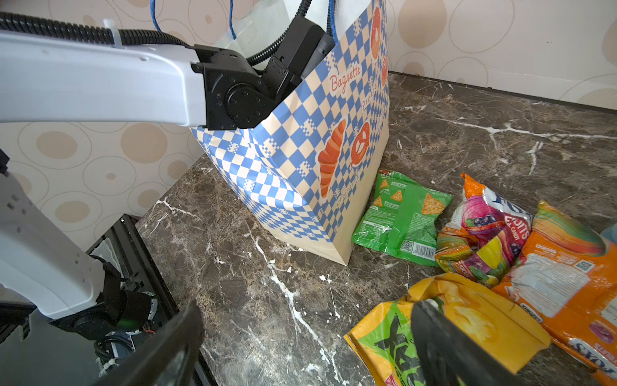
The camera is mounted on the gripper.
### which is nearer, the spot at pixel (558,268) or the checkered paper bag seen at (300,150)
the checkered paper bag seen at (300,150)

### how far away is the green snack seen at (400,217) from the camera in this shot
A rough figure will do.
roughly 328 millimetres

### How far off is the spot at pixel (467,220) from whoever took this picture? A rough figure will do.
roughly 297 millimetres

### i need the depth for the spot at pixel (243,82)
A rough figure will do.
roughly 196 millimetres

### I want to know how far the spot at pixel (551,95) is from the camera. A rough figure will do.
roughly 414 millimetres

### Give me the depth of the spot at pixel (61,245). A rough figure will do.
roughly 273 millimetres

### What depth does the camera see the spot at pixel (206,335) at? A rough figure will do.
roughly 375 millimetres

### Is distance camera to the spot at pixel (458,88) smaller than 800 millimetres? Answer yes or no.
yes

